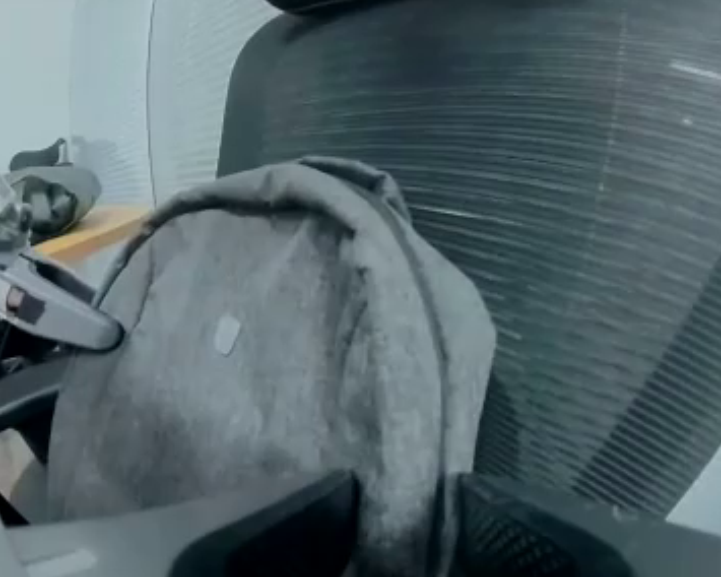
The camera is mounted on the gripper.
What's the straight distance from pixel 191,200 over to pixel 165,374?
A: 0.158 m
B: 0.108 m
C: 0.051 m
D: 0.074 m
B
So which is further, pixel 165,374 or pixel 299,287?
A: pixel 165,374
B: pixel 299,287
A
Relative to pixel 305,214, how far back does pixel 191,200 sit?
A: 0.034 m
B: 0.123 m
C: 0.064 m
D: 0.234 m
A
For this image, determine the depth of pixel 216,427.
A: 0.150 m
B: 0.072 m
A
